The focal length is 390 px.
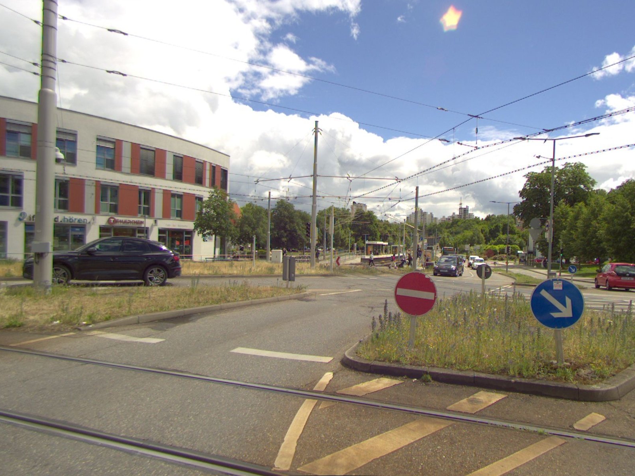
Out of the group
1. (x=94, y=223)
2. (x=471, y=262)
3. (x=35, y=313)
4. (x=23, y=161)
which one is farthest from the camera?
(x=471, y=262)

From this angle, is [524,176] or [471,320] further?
[524,176]

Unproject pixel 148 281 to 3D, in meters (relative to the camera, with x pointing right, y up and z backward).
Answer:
(-5.89, -1.46, -13.97)

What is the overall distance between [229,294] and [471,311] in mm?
6090

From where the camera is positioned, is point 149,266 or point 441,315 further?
point 149,266

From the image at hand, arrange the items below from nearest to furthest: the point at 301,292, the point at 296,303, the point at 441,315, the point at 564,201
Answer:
the point at 441,315 < the point at 296,303 < the point at 301,292 < the point at 564,201

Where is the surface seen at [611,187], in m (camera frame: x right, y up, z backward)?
(54.21, 8.98, -69.47)

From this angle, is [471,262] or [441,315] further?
[471,262]

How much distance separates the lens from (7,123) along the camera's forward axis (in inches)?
1284

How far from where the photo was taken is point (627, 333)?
5615 millimetres

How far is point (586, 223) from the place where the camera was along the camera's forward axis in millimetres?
45260

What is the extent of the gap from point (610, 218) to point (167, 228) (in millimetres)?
45654

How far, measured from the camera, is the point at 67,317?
24.3ft

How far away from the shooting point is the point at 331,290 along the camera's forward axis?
14536 mm

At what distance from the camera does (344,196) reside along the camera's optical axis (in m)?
29.4

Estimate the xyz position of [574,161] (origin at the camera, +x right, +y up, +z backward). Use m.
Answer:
(46.48, 13.31, -68.35)

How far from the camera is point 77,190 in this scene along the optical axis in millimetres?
35808

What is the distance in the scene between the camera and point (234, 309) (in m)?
9.61

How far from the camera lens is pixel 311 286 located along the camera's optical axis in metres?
16.1

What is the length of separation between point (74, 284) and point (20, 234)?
26340mm

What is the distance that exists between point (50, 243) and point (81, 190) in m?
30.3

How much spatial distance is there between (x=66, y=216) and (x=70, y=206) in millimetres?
926

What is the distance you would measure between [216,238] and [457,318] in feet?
150
